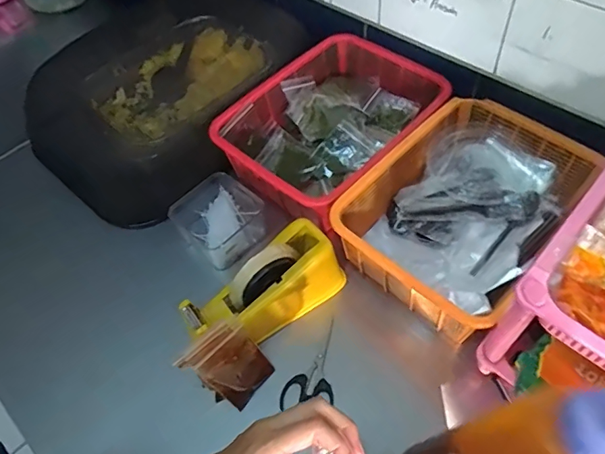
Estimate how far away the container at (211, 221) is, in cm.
67.6
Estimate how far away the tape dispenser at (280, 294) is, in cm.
57.1
